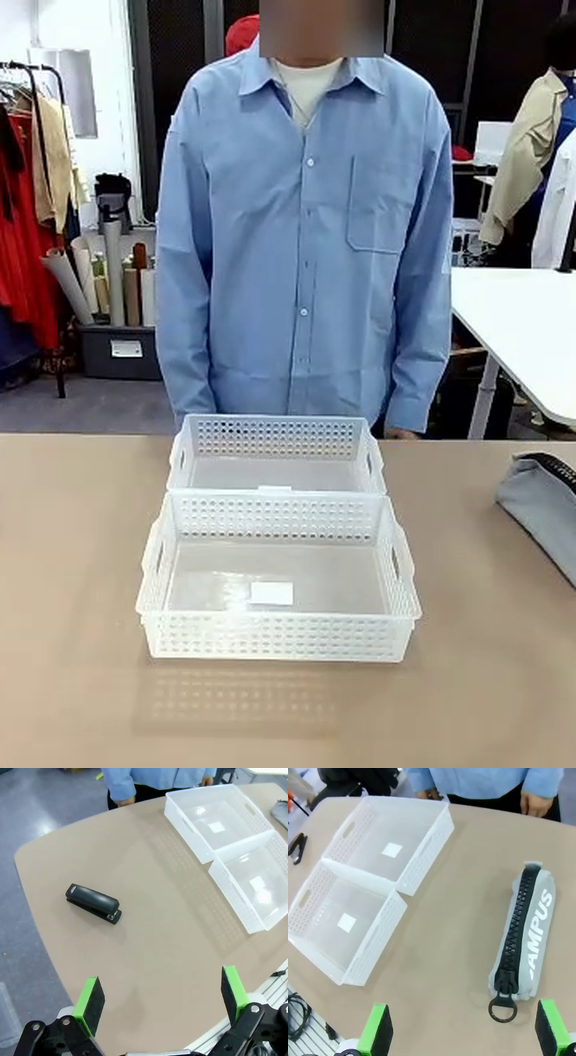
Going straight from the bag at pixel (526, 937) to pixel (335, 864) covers 47.0 cm.
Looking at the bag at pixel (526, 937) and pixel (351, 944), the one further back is pixel (351, 944).
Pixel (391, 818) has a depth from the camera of 72.3 cm.
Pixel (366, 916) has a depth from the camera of 61.0 cm.
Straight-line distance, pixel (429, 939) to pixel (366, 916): 17.4 cm.
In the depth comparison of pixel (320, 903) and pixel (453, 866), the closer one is pixel (453, 866).
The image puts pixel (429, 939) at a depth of 52.0 cm.
